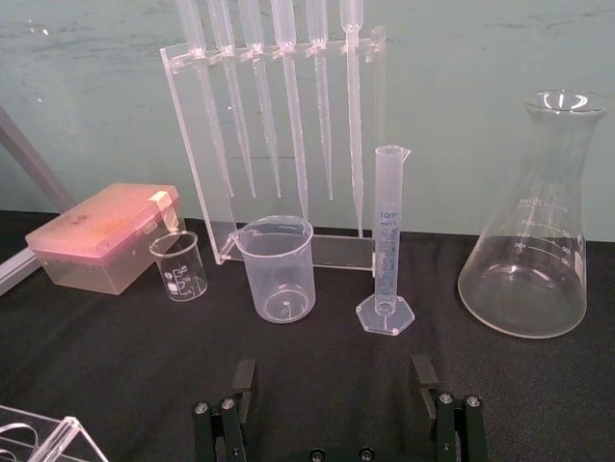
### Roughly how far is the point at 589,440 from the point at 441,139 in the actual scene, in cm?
I get 45.5 cm.

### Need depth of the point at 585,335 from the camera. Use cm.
Maybe 25.8 cm.

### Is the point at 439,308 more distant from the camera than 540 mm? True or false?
False

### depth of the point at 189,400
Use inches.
Somewhere near 9.6 in.

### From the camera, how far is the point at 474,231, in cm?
Around 64.2 cm.

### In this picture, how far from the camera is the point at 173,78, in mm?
It's roughly 279 mm from the lens.

